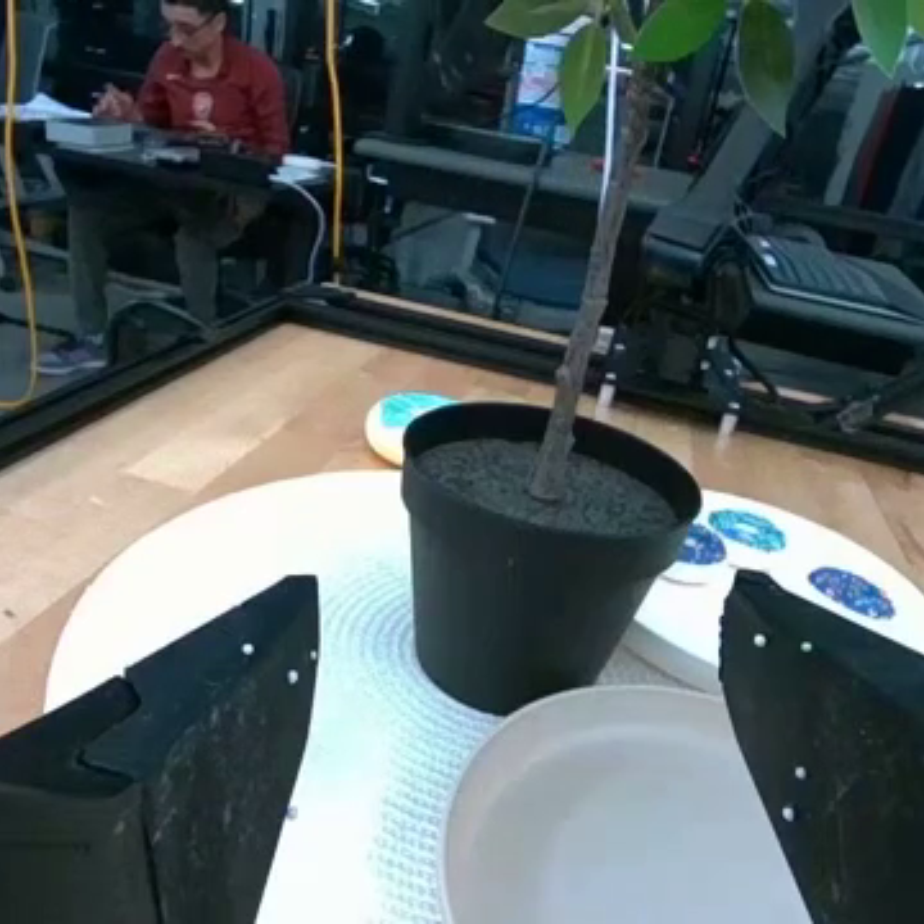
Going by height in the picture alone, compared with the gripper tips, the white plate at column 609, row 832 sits lower.
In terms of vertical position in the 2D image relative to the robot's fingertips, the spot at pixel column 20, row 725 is further down.
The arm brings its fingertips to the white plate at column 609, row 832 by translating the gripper 4.6 centimetres right, 16.4 centimetres down and 13.5 centimetres forward.
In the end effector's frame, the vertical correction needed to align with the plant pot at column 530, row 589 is 8.7 centimetres down.
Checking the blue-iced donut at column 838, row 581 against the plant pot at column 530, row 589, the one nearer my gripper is the plant pot.
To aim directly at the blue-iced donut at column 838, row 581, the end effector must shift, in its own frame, down.
